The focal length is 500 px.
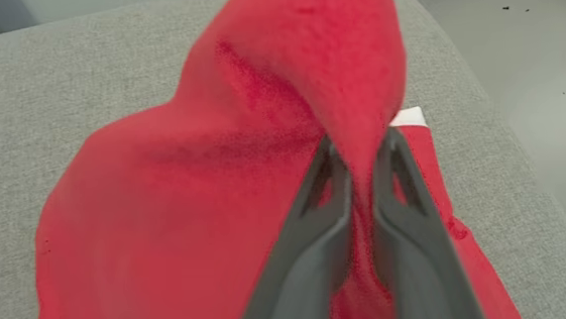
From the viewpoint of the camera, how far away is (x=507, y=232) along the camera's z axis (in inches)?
10.84

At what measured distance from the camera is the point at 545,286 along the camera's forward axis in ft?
0.855

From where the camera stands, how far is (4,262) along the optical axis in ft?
0.869

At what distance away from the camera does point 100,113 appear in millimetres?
310

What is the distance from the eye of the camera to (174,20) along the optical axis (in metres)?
0.356

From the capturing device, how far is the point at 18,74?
0.331 metres

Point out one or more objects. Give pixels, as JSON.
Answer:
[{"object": "garment", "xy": [183, 225]}]

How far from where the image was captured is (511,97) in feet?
2.455

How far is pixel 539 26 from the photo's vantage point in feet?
2.688
